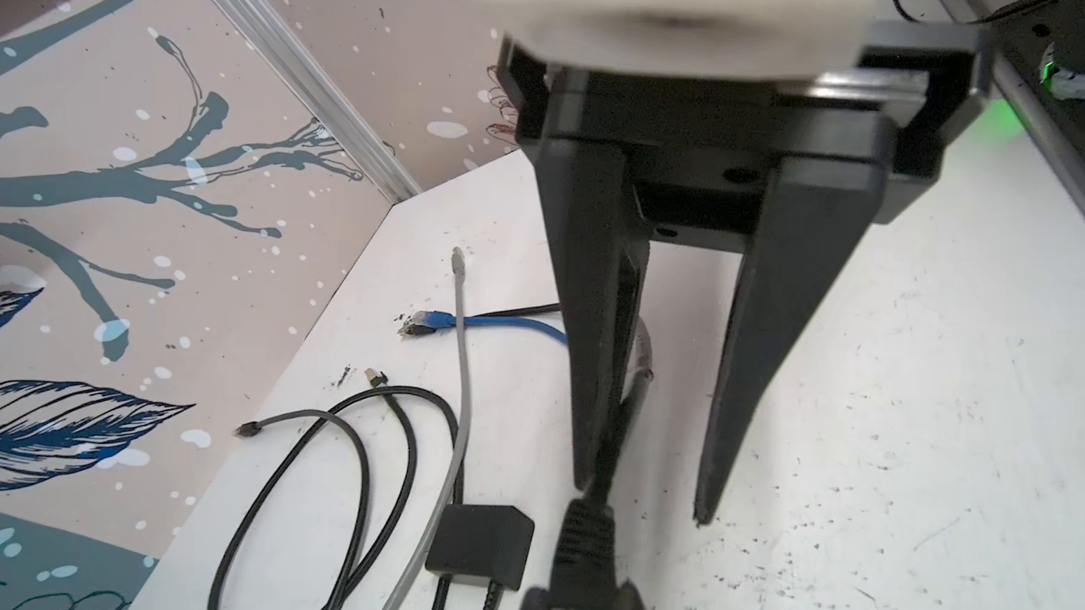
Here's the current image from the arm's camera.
What's the camera depth reading for the small black adapter?
24.8 cm
How long is the small black adapter from one end to the other?
5.3 cm
